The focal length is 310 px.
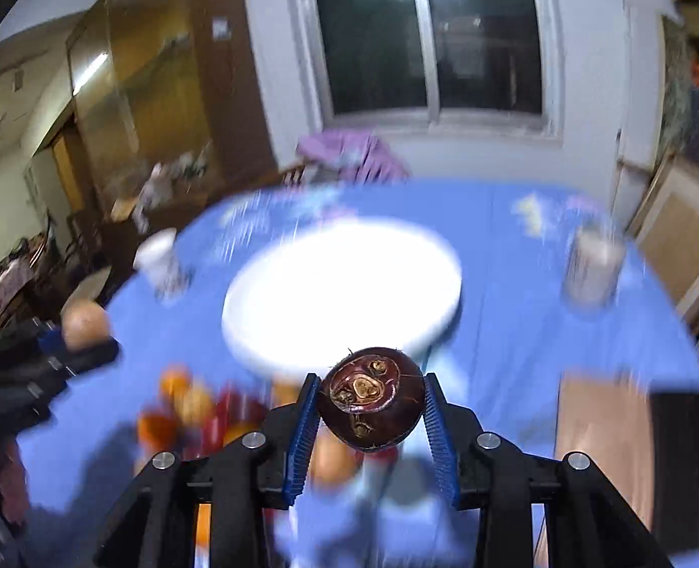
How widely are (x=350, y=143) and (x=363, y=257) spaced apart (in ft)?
2.829

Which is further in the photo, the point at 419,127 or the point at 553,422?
the point at 419,127

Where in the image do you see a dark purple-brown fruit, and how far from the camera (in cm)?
[370,395], 11.4 cm

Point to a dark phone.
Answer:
[683, 464]

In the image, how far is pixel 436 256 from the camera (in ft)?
1.151

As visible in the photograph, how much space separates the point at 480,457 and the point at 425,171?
144.9 centimetres

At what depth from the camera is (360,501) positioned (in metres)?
0.180

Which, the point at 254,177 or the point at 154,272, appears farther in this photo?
the point at 254,177

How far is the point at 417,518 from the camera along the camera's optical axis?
16.1cm

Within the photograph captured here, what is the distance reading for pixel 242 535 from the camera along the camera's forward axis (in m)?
0.042

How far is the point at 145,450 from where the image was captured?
0.748 feet

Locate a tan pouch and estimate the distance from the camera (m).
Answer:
(603,433), 0.161 m

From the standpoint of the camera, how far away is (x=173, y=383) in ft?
0.842

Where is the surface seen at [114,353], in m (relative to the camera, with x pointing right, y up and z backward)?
(-0.153, -0.041, -0.155)

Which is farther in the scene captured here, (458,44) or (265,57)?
(265,57)

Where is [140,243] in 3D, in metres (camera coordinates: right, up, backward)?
(-1.100, 0.225, -1.356)

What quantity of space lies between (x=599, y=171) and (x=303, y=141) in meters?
1.324

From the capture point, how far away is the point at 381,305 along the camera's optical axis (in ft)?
1.088

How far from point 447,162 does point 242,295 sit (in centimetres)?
123.5

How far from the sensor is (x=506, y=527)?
40mm
